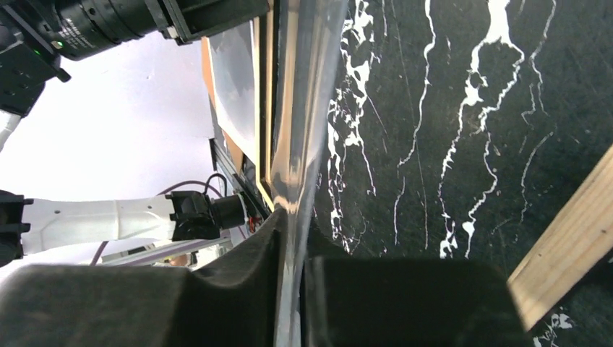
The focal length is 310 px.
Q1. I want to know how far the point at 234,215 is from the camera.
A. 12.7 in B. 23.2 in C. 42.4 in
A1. B

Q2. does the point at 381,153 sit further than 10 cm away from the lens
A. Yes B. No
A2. A

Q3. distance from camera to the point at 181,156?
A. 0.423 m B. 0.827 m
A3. B

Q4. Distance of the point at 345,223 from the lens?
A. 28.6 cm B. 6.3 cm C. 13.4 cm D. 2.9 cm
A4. A

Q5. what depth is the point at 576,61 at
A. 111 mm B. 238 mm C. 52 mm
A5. A

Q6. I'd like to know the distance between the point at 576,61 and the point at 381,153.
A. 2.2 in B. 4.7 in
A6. B

